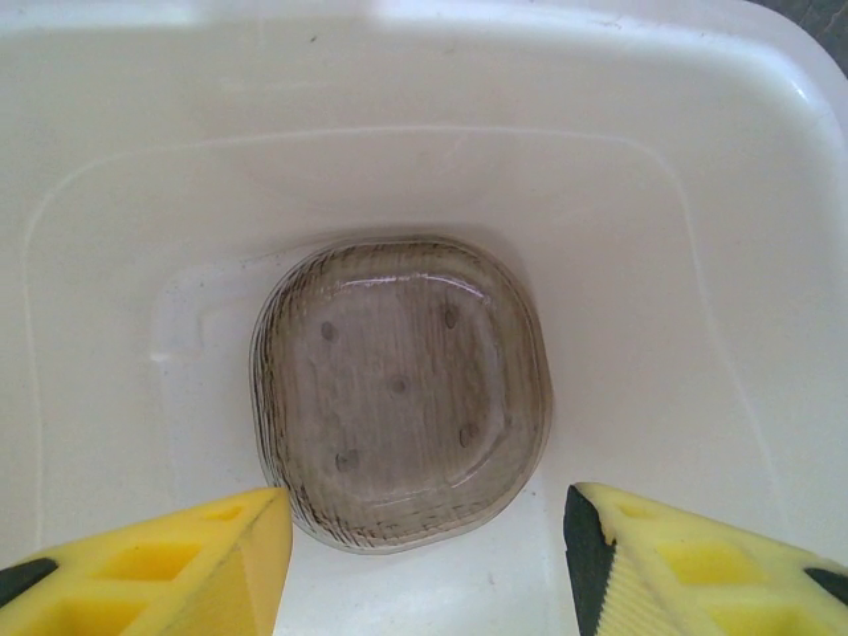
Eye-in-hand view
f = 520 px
Operator: For alignment with the binned plate near (398, 384), is a left correction of the hand required?
Robot: yes
Operator: How far forward must the end effector still travel before its fingertips come level with the binned plate near (398, 384)?
Robot: 15.5 centimetres
